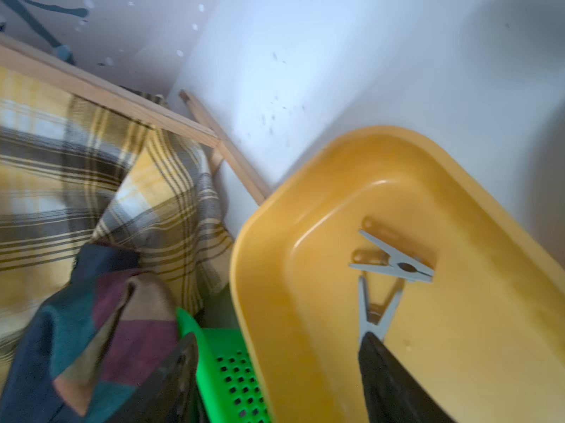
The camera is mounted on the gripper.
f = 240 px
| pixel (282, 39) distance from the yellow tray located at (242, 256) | 9.6 in. |
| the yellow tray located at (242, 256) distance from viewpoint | 7.6 in. |
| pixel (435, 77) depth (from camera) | 7.2 in. |
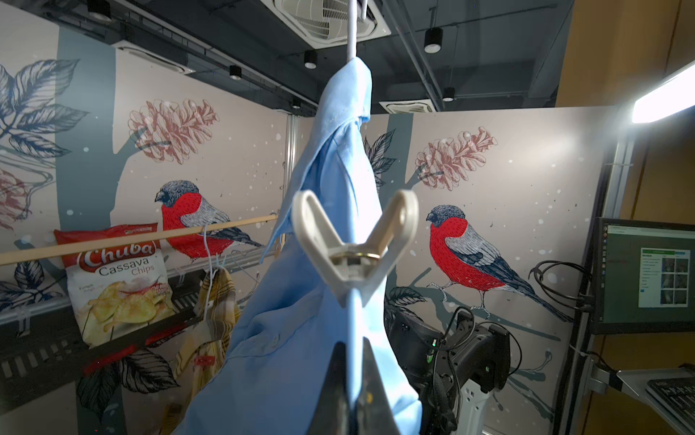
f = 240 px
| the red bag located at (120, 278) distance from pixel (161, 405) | 18.1 in. |
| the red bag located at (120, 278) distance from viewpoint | 21.1 in. |
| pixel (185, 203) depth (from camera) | 28.9 in. |
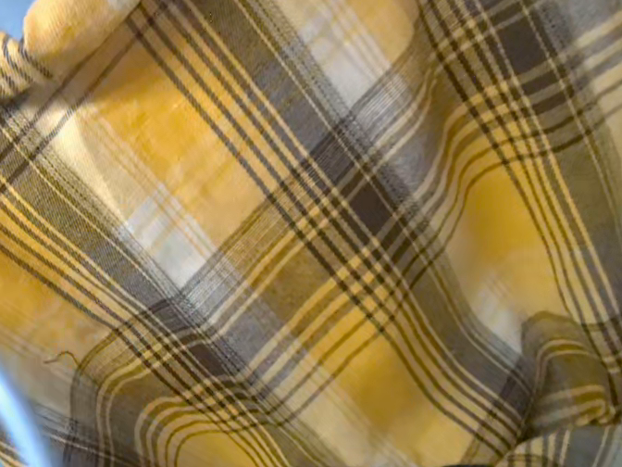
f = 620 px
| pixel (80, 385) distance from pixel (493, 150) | 10.3 in. |
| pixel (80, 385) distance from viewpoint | 13.4 in. |
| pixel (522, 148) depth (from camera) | 15.6 in. |
